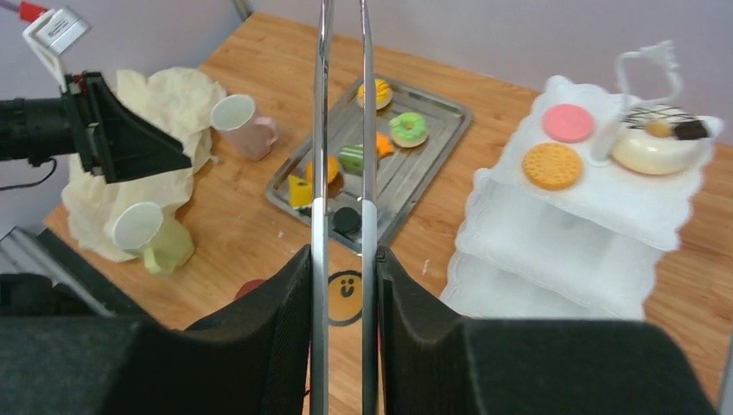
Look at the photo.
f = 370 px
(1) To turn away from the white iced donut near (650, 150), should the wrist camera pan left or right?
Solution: left
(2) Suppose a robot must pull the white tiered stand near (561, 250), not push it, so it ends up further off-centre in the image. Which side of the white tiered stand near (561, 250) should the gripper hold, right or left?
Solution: right
